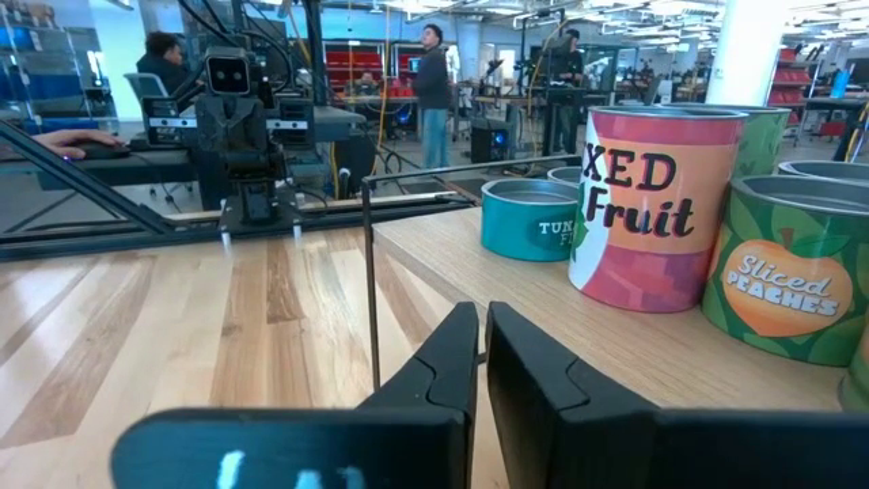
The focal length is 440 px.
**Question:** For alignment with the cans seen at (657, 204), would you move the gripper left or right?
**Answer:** Right, that's it.

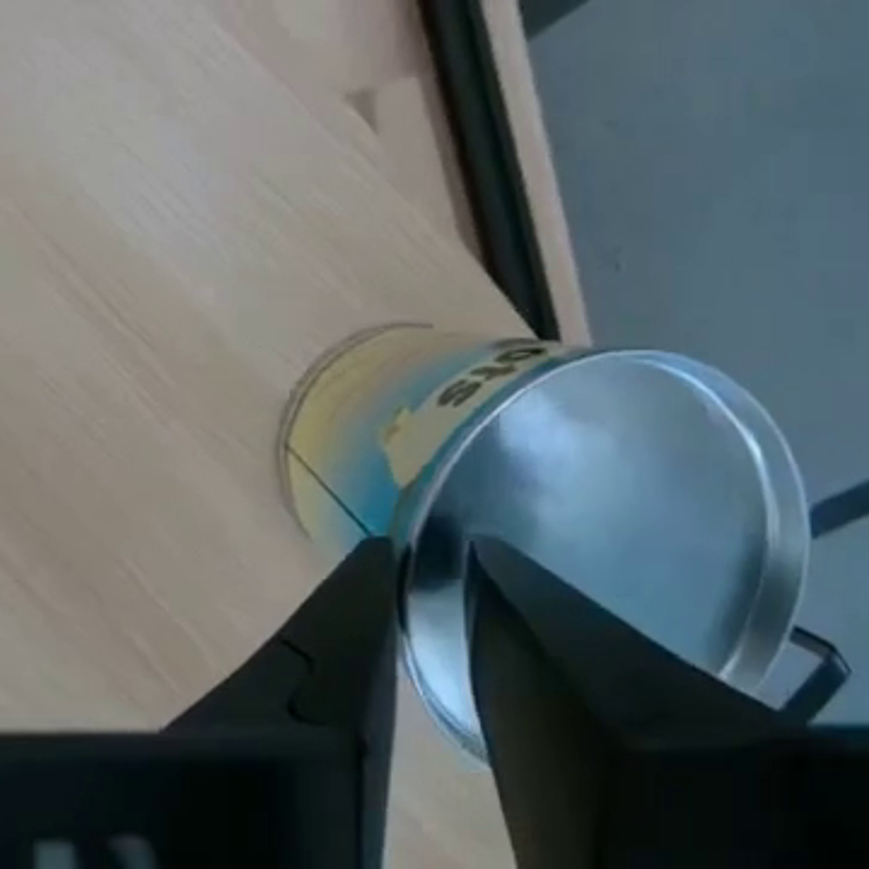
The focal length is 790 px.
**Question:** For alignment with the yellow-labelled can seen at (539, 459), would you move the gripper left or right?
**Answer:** Right, that's it.

